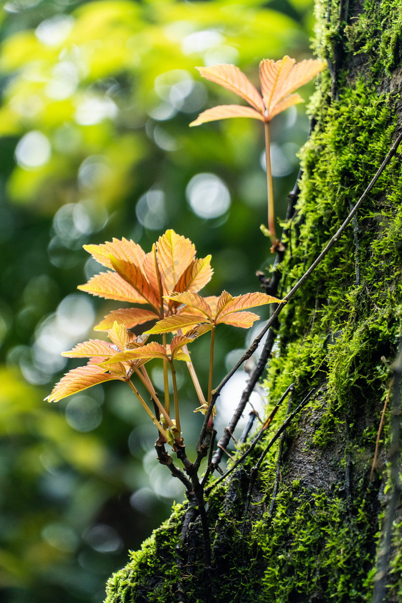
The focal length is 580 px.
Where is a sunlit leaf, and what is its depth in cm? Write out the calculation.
Position in the image: (270, 88)
Endpoints: (190, 124), (325, 66)
Size in pixels = sqrt((325 - 190)**2 + (124 - 66)**2) = 147 px
True size ~ 10.4 cm
Depth = focal length * true size / size in pixels = 580 * 10.4 / 147 = 41.0 cm
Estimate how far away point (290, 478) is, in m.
0.35
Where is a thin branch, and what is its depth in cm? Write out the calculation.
Position in the image: (244, 397)
Endpoints: (215, 465), (273, 332)
Size in pixels = sqrt((273 - 215)**2 + (465 - 332)**2) = 145 px
True size ~ 10.4 cm
Depth = focal length * true size / size in pixels = 580 * 10.4 / 145 = 41.6 cm
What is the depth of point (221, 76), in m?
0.40
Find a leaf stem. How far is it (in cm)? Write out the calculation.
Position in the image: (270, 182)
Endpoints: (266, 121), (272, 244)
Size in pixels = sqrt((272 - 266)**2 + (244 - 121)**2) = 123 px
True size ~ 9.1 cm
Depth = focal length * true size / size in pixels = 580 * 9.1 / 123 = 42.9 cm
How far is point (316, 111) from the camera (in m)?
0.46
